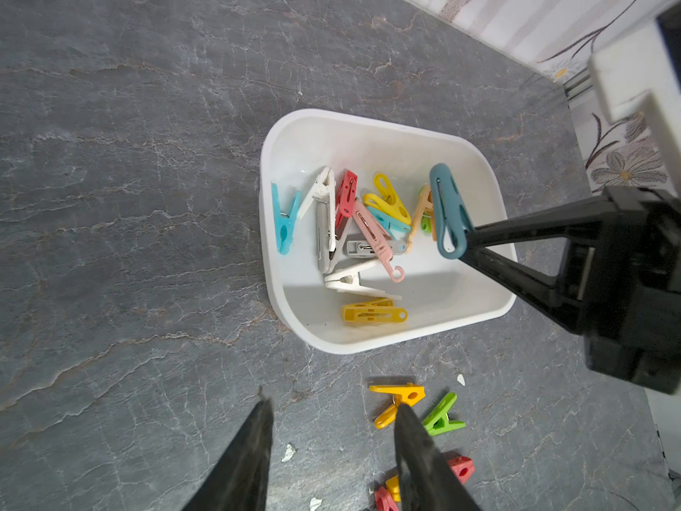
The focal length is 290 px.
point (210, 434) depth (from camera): 0.190 m
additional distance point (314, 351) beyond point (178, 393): 0.050 m
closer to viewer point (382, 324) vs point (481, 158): Point (382, 324)
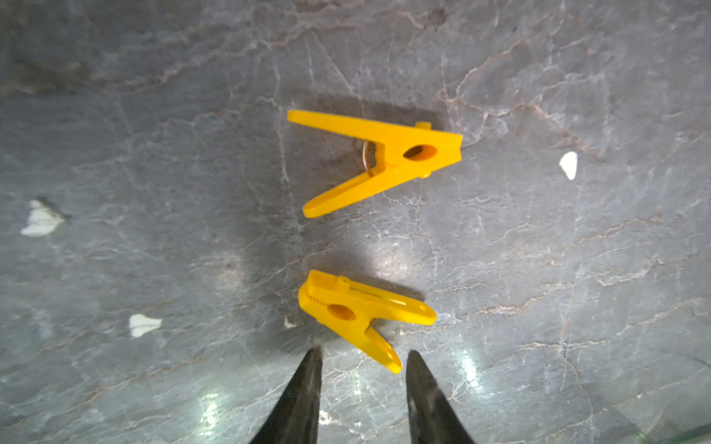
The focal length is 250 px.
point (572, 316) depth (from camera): 0.138 m
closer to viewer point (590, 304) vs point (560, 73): Point (560, 73)
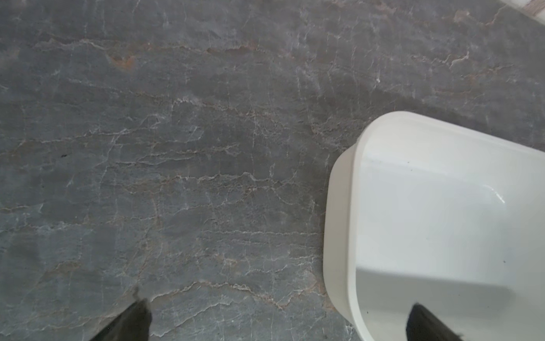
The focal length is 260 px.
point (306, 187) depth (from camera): 0.232 m
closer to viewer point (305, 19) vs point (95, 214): Point (95, 214)
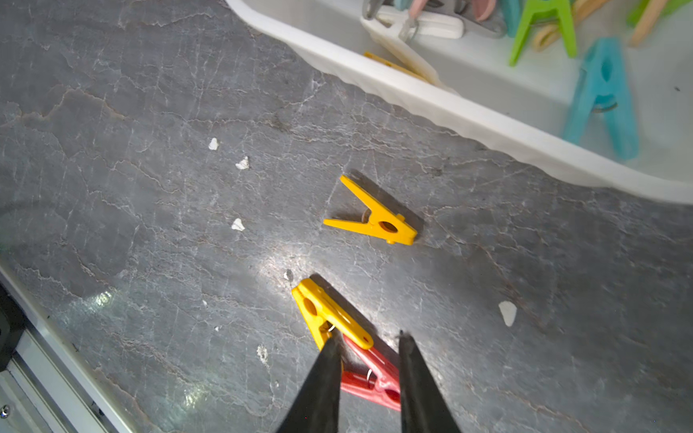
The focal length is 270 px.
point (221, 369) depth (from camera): 0.202 m
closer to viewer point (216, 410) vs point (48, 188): Point (216, 410)
